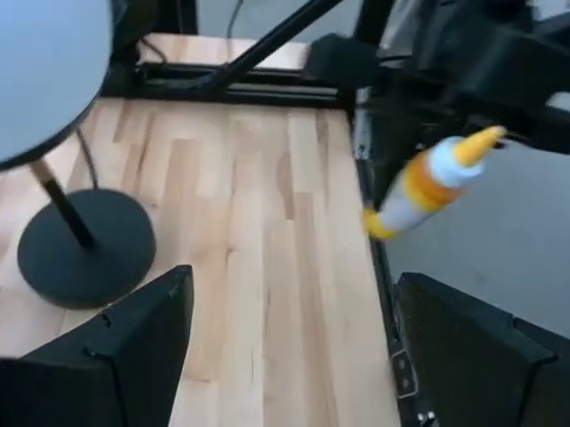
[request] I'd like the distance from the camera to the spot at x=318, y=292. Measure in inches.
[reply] 18 in
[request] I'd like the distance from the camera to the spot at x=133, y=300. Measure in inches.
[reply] 3 in
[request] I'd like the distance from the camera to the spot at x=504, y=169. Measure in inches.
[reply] 73 in
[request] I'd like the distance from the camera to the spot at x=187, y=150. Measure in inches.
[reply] 22 in
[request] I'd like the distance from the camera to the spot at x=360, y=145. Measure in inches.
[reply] 23 in
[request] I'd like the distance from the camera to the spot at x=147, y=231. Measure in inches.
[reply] 18 in
